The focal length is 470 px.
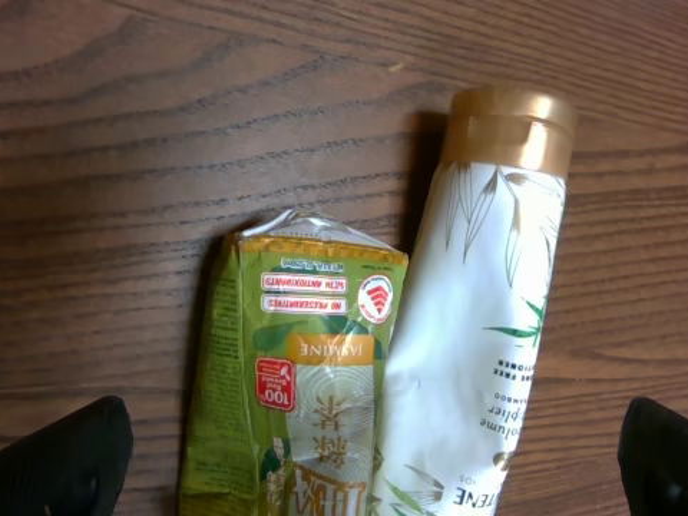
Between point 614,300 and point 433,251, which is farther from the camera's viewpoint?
point 614,300

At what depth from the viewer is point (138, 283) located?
157mm

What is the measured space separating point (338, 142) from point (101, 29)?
86 mm

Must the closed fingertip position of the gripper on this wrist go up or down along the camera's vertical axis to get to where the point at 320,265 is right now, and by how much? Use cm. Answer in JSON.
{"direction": "up", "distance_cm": 3.2}

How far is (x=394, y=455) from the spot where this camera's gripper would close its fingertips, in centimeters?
7.8

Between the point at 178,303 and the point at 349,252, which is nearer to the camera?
the point at 349,252

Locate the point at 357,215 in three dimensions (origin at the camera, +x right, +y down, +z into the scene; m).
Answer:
(0.006, -0.017, 0.186)

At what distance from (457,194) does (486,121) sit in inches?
1.08

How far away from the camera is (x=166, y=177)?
0.523ft

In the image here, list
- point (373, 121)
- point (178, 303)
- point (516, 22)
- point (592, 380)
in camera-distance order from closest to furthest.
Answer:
point (178, 303) < point (373, 121) < point (516, 22) < point (592, 380)

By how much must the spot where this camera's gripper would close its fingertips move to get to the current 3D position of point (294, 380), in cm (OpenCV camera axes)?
(-1.8, 0.0, 3.7)

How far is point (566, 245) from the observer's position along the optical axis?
22.9 centimetres

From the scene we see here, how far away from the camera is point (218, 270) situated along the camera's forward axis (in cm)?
13.8

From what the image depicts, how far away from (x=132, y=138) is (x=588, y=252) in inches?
8.47

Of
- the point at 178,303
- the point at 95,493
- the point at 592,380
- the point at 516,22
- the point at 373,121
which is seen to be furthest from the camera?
the point at 592,380

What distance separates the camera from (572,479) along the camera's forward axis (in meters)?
0.237

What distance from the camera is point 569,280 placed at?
23.1 cm

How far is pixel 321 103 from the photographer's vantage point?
0.586 feet

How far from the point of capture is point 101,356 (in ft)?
0.505

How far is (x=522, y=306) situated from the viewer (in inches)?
6.25

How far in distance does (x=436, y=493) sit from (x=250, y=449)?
0.069 meters

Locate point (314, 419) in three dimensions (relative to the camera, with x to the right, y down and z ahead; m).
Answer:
(-0.008, 0.046, 0.133)

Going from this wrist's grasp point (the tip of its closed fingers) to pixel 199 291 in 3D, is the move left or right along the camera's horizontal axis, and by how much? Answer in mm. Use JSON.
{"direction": "left", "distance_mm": 54}

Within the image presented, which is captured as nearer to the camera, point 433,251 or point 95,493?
point 95,493

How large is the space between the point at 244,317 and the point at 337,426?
4.1cm

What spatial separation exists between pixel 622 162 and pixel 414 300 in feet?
0.524

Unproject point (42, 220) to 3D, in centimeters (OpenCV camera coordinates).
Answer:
(-9.2, -1.2, 14.7)
